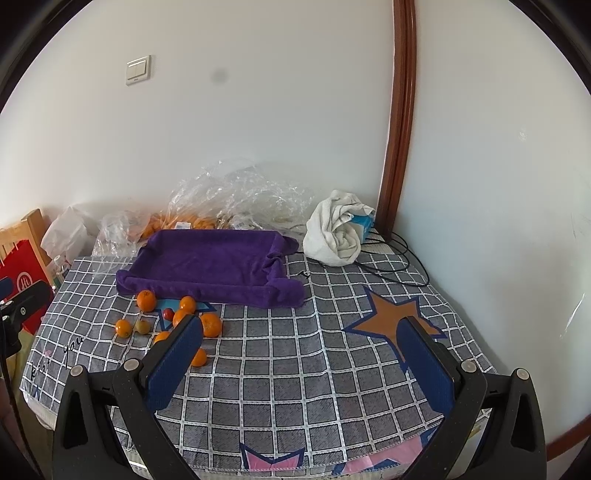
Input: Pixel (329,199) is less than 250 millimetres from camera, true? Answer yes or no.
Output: no
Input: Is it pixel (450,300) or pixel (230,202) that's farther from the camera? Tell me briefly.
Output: pixel (230,202)
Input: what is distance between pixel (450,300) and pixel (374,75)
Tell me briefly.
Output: Best guess: 681 millimetres.
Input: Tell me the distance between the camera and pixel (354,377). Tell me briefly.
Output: About 288 millimetres.
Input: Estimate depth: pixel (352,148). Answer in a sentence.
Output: Its depth is about 642 millimetres.
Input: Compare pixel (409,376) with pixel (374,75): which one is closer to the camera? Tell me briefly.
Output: Pixel (409,376).
